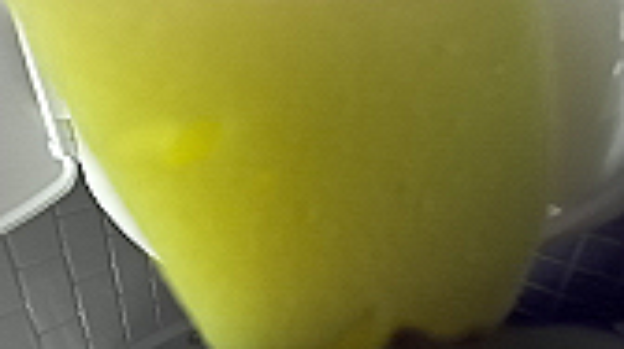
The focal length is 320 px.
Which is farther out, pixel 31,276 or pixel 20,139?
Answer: My answer is pixel 31,276.
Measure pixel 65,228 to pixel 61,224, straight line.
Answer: About 11 millimeters, straight-line.
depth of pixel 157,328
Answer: I'd say 888 millimeters.
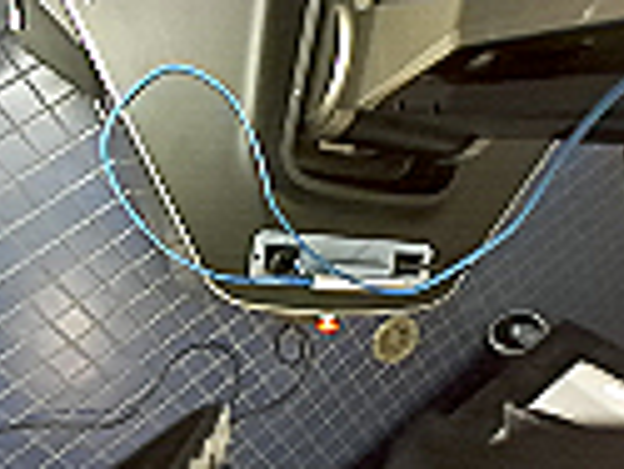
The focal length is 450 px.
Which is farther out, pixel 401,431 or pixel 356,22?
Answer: My answer is pixel 401,431.
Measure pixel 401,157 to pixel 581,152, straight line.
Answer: About 737 millimeters, straight-line.
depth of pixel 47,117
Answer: I'd say 600 millimeters.
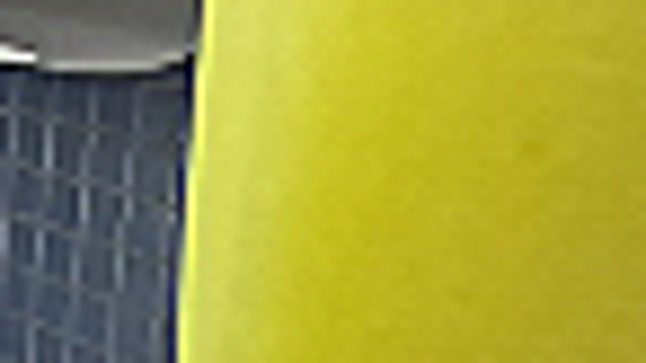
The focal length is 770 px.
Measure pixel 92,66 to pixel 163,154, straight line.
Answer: About 105 millimeters, straight-line.
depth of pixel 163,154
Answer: I'd say 672 millimeters.
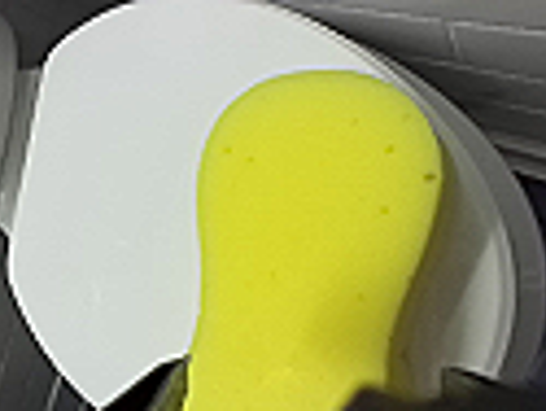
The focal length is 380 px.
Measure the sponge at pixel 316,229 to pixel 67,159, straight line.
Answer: About 293 millimeters, straight-line.
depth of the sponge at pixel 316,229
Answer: I'd say 196 millimeters.
